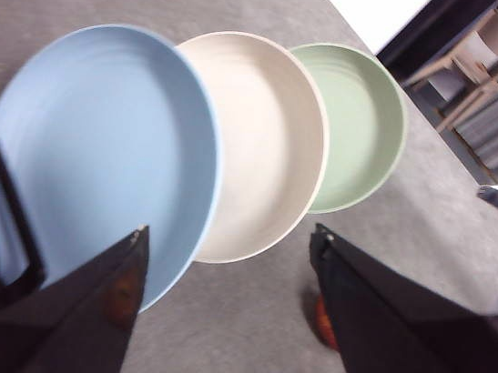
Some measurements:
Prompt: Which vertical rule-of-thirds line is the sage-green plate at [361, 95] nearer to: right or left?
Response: Right.

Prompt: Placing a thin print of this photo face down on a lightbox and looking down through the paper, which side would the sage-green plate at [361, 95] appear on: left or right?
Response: Left.

